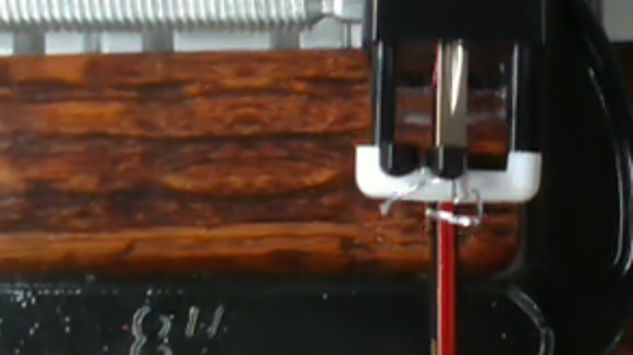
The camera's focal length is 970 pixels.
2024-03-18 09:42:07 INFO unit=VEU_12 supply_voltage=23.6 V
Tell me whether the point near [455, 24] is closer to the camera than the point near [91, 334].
Yes.
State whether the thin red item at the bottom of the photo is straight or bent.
Straight
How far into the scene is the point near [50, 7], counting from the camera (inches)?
12
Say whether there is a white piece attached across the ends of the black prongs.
Yes, a white piece runs across the ends of the black prongs.
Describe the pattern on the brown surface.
Streaky, dark wood grain
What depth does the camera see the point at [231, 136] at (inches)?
13
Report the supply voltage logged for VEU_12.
The supply voltage logged for VEU_12 is 23.6 V.
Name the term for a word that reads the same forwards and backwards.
Palindrome
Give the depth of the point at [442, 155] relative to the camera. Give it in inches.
9
